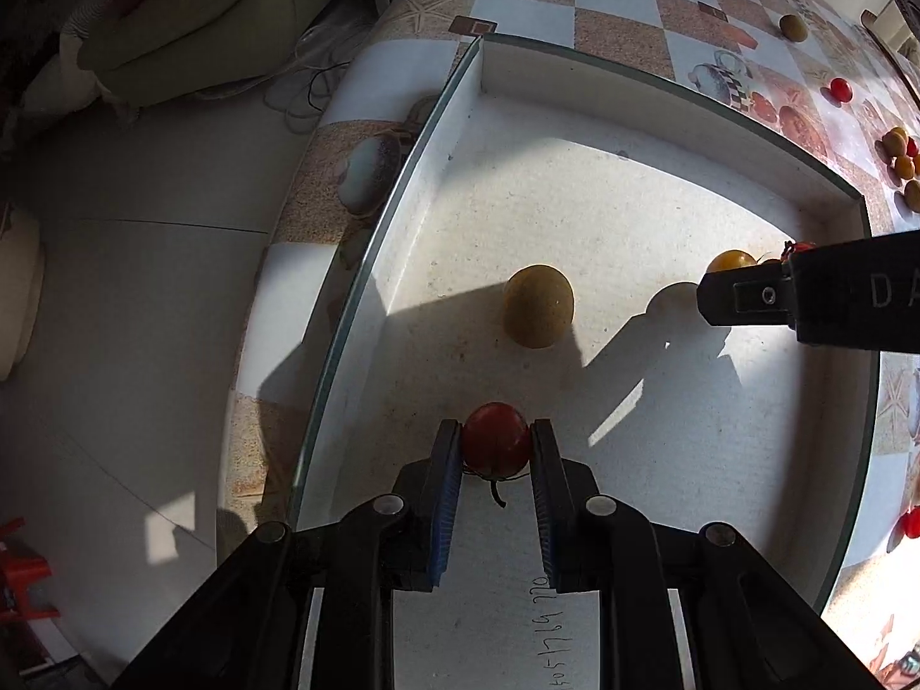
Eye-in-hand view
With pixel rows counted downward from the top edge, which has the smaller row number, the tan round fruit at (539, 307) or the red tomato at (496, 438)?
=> the tan round fruit
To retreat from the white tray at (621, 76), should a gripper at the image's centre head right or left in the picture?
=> left
